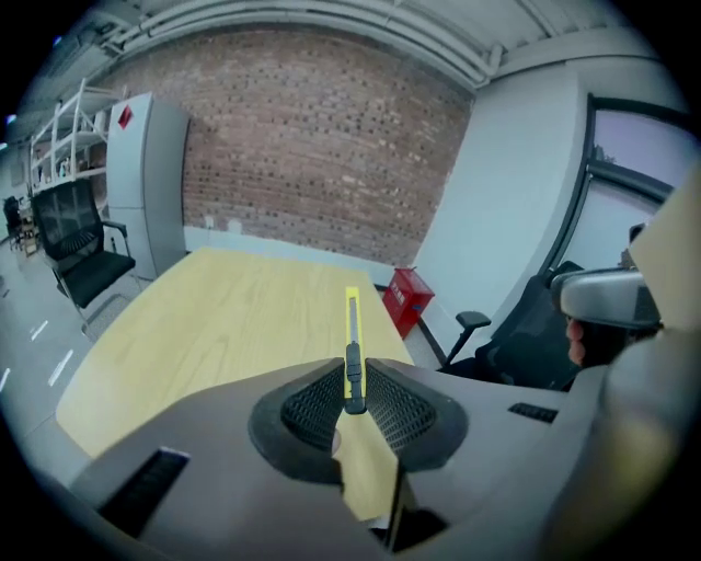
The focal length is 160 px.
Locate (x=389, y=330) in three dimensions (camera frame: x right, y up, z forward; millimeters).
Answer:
(85, -121, 368)

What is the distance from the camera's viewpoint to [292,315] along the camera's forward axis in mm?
333

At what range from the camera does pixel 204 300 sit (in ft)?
0.924

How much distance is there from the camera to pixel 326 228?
62.01 inches

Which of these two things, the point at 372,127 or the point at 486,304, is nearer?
the point at 486,304

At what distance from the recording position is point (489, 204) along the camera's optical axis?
1.014 m

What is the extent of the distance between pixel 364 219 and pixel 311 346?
1.493 m

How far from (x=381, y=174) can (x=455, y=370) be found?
1.600 metres

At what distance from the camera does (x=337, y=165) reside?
128.8cm

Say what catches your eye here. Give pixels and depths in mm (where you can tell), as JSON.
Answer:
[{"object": "light wooden table", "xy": [220, 330], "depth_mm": 244}, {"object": "slim yellow utility knife", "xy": [351, 323]}]

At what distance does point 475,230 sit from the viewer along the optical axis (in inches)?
44.73

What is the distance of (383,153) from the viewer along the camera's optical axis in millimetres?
1274

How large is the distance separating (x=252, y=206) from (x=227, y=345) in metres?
1.541

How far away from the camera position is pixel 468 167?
1204 millimetres

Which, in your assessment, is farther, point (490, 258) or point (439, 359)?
point (439, 359)

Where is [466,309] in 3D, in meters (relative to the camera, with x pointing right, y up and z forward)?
(0.895, -0.247, 1.150)

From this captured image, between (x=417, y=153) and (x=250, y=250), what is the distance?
1921 mm

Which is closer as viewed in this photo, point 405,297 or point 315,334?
point 315,334
